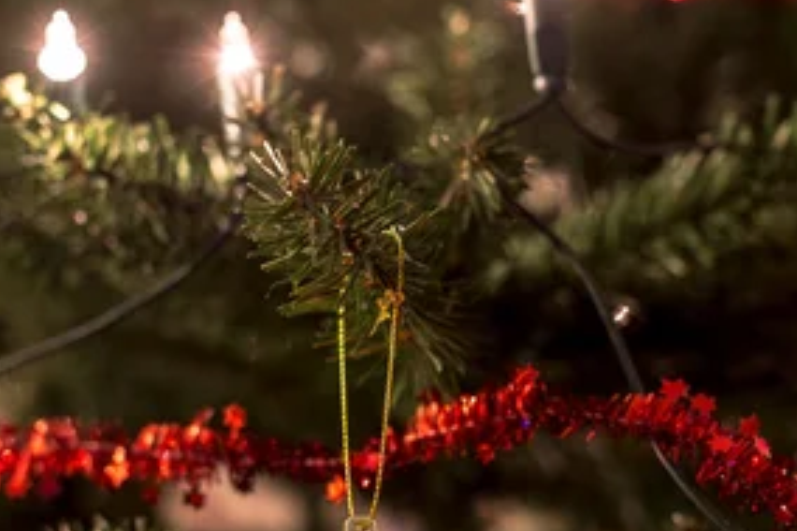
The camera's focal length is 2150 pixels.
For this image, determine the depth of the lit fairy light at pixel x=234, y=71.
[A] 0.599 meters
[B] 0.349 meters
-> [A] 0.599 meters
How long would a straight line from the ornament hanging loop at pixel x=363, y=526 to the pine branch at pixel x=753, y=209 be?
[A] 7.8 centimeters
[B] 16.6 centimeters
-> [B] 16.6 centimeters
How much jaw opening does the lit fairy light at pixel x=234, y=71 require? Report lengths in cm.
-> 1.2 centimeters
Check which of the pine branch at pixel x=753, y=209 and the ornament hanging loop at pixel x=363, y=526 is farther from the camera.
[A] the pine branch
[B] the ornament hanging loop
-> [A] the pine branch
